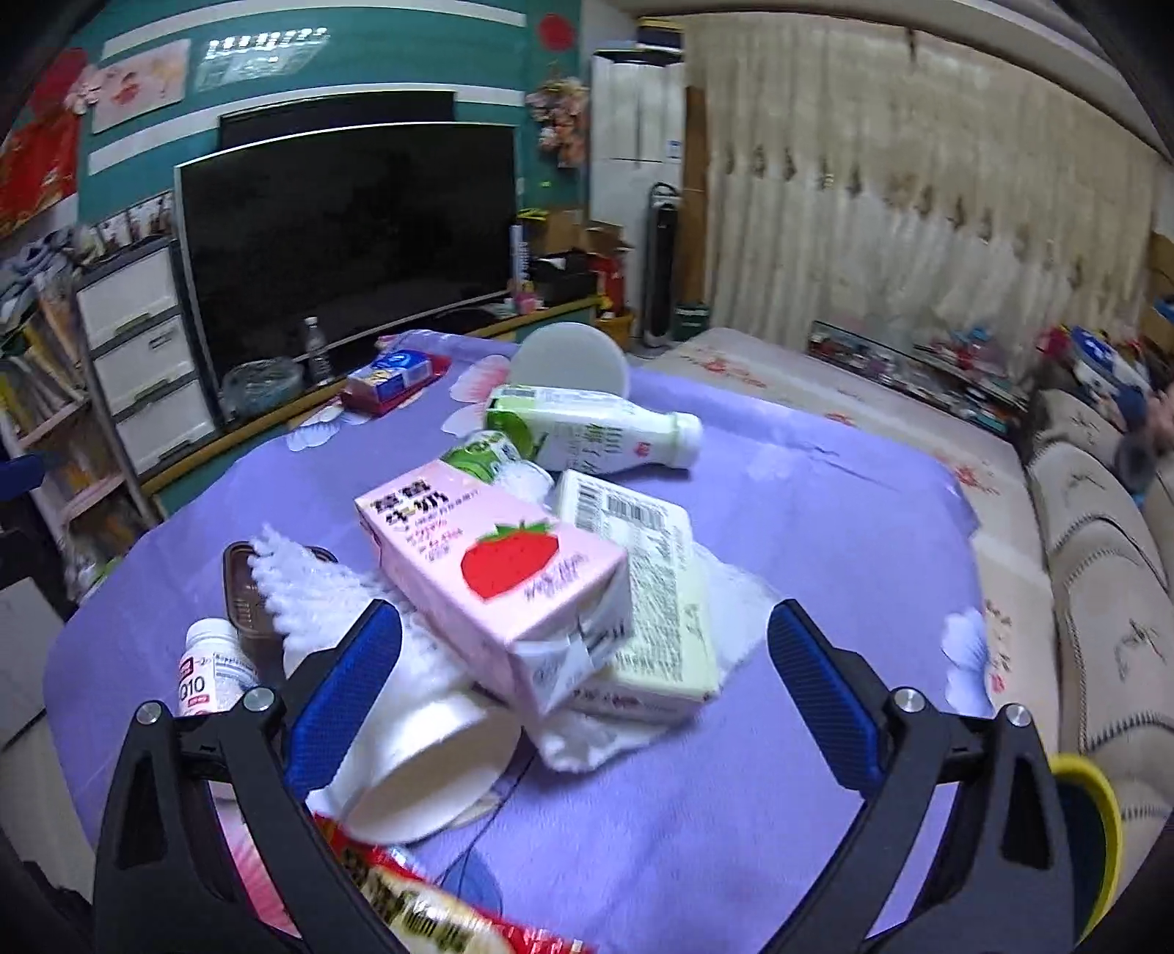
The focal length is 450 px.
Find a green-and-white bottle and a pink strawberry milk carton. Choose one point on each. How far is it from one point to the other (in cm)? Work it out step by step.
Green-and-white bottle: at (588, 437), depth ≈ 30.0 cm
Pink strawberry milk carton: at (500, 573), depth ≈ 12.8 cm
Difference in the image plane ≈ 6.2 cm
Depth difference = 30.0 - 12.8 = 17.2 cm
Total distance = √(difference in the image plane² + depth difference²) = √(6.2² + 17.2²) = 18.3 cm
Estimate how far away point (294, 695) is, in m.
0.07
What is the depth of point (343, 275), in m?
1.37
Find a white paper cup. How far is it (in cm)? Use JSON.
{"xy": [434, 764], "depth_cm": 12.1}
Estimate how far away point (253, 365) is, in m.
1.17
